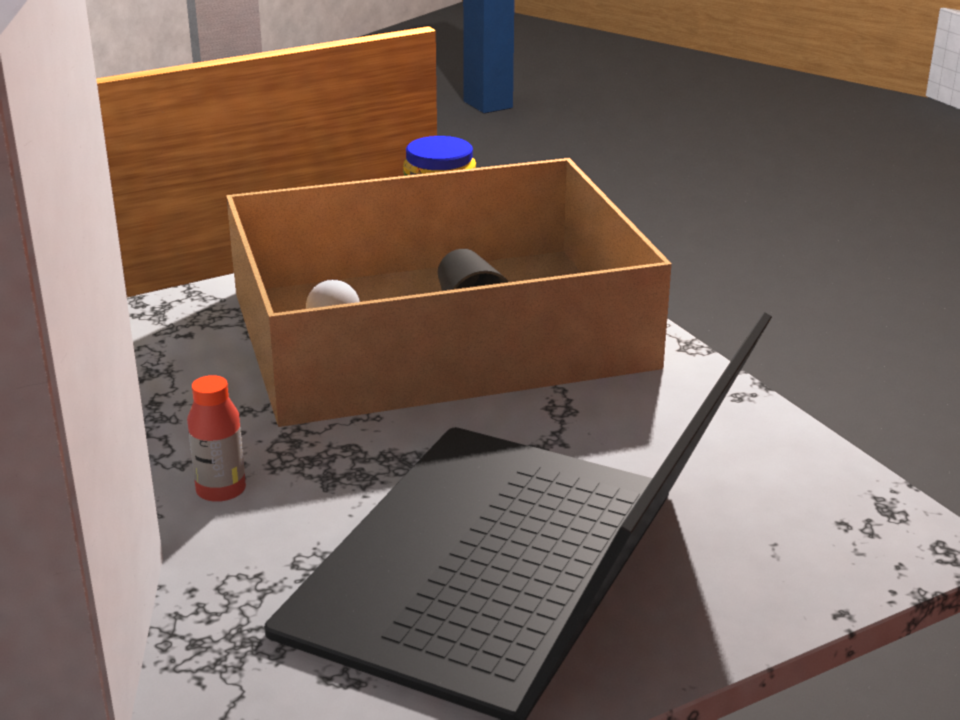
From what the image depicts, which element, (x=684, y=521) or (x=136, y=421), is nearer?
(x=136, y=421)

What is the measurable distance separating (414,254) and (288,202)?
0.165 meters

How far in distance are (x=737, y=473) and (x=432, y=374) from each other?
12.15 inches

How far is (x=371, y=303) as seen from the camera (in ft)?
4.257

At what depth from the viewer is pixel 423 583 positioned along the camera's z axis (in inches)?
43.54

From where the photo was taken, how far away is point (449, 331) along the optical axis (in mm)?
1336

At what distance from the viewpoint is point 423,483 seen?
1.228m

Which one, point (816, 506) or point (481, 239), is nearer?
point (816, 506)

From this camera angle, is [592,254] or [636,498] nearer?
[636,498]

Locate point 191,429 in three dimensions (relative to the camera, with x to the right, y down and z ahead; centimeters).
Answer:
(-24.9, 6.0, 119.6)

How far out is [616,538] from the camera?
867mm

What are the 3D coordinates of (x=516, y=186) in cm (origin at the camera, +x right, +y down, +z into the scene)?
(4.3, -20.2, 161.5)

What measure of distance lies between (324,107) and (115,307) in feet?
2.967

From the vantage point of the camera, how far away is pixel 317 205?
1555mm

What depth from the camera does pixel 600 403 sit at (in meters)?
1.371

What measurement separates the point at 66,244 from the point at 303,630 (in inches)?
14.50

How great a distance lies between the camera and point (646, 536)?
1180mm
